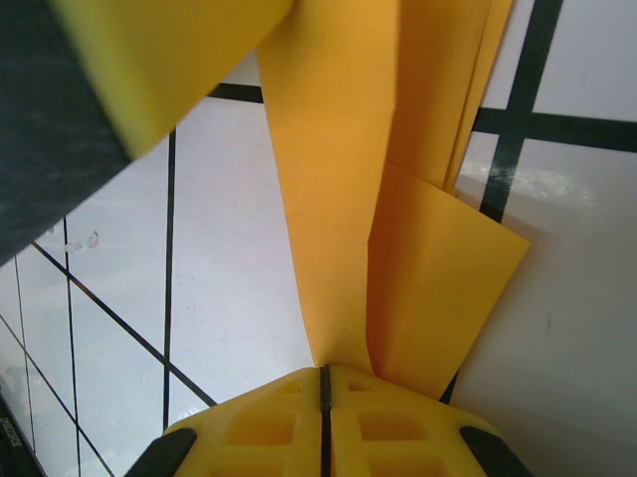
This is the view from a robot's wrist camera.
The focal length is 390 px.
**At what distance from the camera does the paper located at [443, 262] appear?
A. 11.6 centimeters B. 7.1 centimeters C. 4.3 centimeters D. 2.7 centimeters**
B

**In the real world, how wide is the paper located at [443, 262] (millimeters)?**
24 millimeters.

